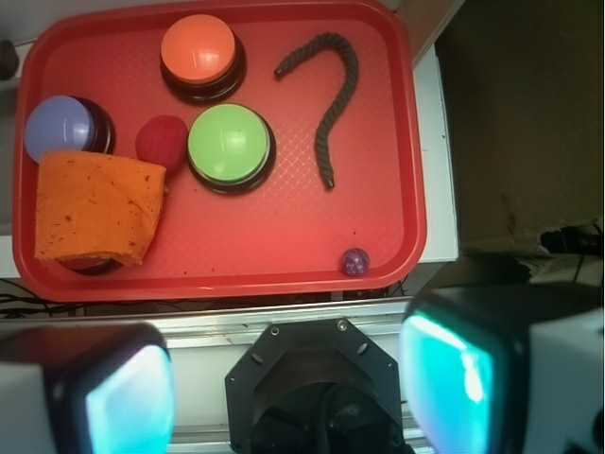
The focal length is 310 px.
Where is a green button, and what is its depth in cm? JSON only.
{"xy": [229, 145], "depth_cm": 28.5}
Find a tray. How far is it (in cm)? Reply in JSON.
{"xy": [388, 189], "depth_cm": 31.6}
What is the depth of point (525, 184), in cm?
28.6
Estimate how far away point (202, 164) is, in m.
0.284
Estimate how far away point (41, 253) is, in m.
0.245
